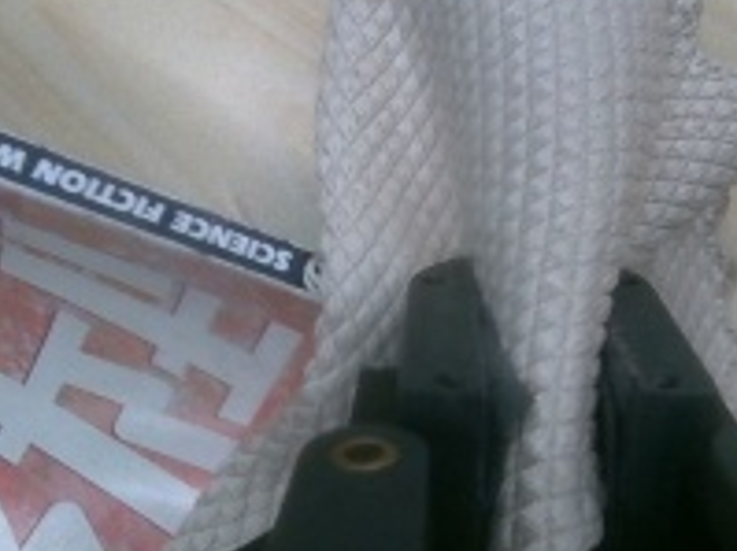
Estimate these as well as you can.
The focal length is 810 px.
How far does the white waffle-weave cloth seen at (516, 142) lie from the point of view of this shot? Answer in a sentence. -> The white waffle-weave cloth seen at (516, 142) lies at roughly 90 mm from the camera.
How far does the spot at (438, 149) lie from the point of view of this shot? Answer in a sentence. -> The spot at (438, 149) lies at roughly 102 mm from the camera.
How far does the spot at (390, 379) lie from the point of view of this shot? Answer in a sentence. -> The spot at (390, 379) lies at roughly 84 mm from the camera.
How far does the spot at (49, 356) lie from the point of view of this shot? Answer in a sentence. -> The spot at (49, 356) lies at roughly 133 mm from the camera.
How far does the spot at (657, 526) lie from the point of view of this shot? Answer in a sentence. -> The spot at (657, 526) lies at roughly 73 mm from the camera.
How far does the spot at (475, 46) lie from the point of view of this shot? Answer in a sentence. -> The spot at (475, 46) lies at roughly 94 mm from the camera.
